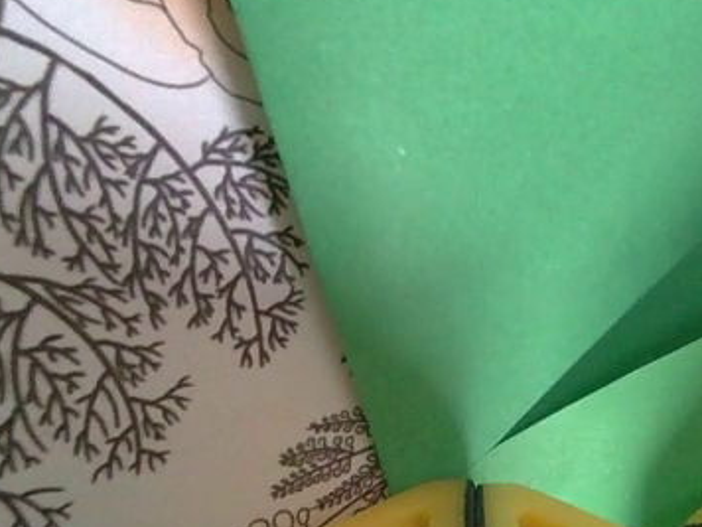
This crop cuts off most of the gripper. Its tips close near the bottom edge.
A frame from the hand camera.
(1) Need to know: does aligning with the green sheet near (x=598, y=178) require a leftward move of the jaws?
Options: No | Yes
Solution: No
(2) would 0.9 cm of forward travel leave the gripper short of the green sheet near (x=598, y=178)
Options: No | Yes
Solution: Yes
